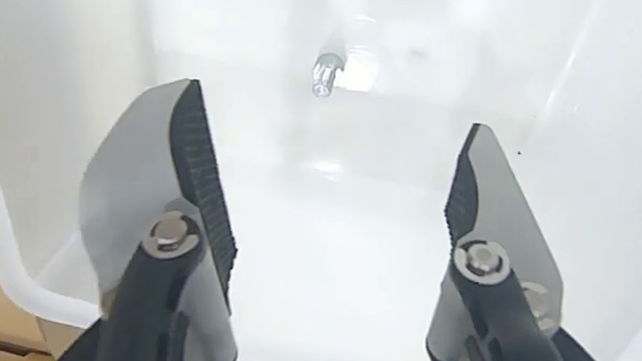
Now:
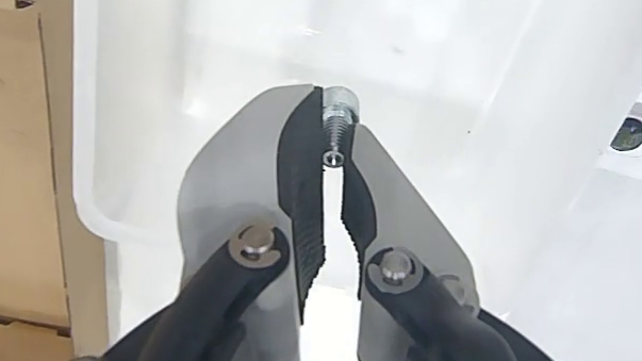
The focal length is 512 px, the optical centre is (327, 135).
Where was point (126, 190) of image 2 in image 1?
[73, 250]
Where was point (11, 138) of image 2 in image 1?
out of view
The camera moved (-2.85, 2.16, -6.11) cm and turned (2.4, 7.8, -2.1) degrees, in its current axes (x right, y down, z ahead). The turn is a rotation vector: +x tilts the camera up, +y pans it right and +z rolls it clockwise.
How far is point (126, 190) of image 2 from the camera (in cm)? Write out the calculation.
Same point in image 1: (73, 250)
Lens distortion: small
With the camera's turn undone = (73, 250) rotated by (-2.4, -7.8, 2.1) degrees = (-29, 272)
Disparity in x = -29 − 126 = -155 px
Pixels from centre = -29 − 327 = -356 px
Depth = (focal length × move right − pixels from centre × move ahead) ÷ disparity = (512 × (-2.85) − (-356) × (-6.11)) ÷ (-155) = (-1459.2 − 2175.16) ÷ (-155) = -3634.36 ÷ (-155) = 23.4 cm
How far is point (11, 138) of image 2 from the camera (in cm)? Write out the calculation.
Same point in image 1: out of view, so can't triangulate
Depth ≈ 31.3 cm
